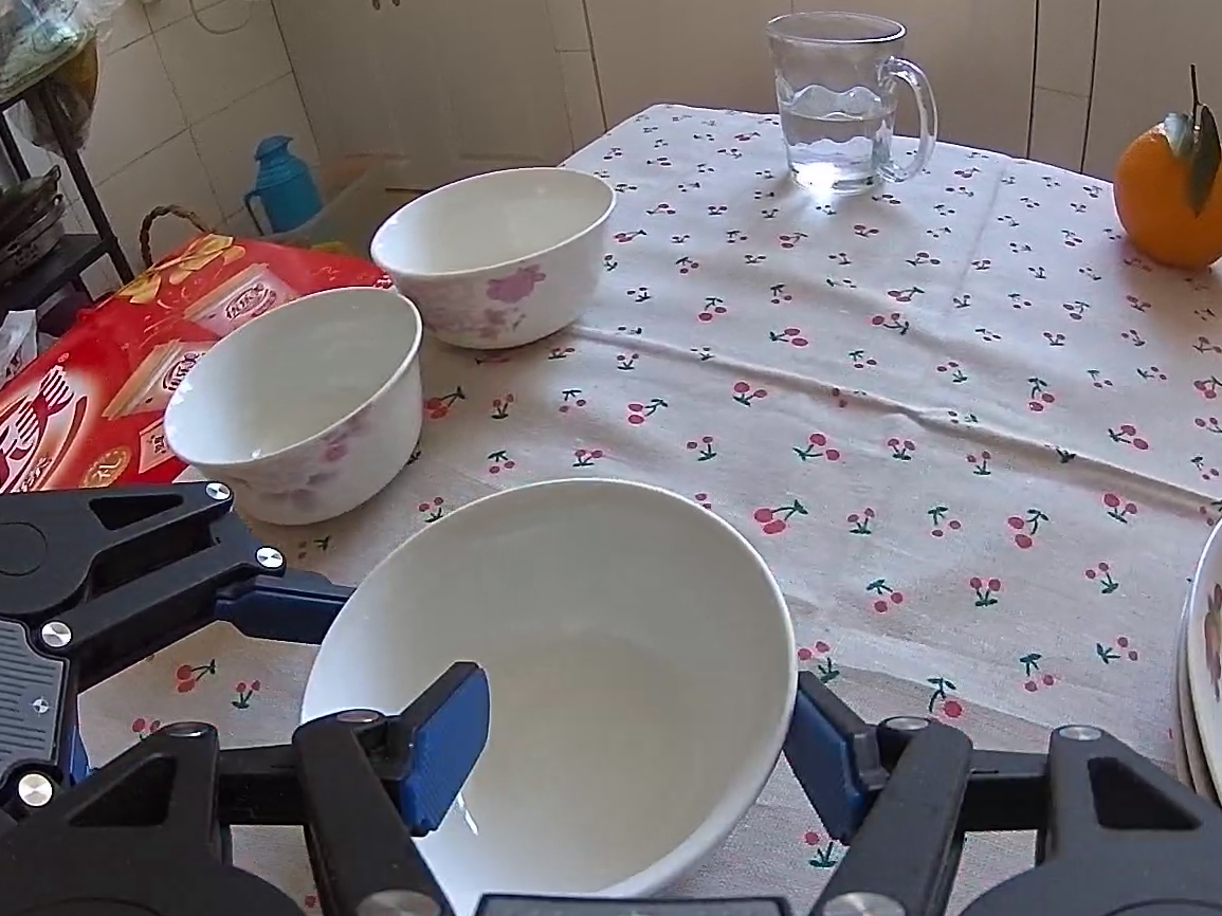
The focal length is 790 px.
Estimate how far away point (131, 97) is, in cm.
125.0
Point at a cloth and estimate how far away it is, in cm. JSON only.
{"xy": [980, 432], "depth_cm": 27.7}
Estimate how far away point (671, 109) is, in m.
0.563
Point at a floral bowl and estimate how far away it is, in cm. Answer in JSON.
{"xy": [515, 274], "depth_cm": 30.1}
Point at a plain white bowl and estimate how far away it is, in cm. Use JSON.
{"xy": [298, 413], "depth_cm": 31.9}
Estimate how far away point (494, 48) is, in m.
1.312
